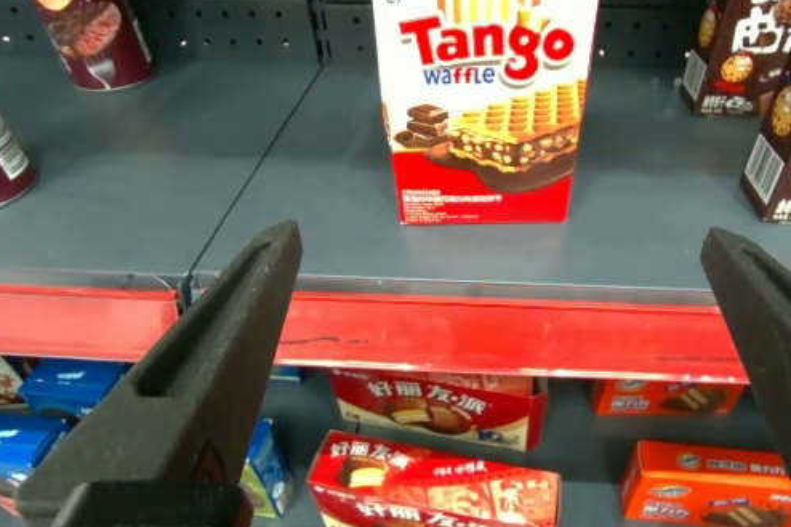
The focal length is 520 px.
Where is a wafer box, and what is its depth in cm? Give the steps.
Location: (487, 98)
Opposite edges: (381, 96), (585, 96)
Apparent size = 585 − 381 = 204 px
Actual size ≈ 9.4 cm
Distance = focal length × actual size / apparent size = 520 × 9.4 / 204 = 24.0 cm
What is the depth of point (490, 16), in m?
0.220
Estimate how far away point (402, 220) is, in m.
0.288
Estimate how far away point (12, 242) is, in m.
0.279
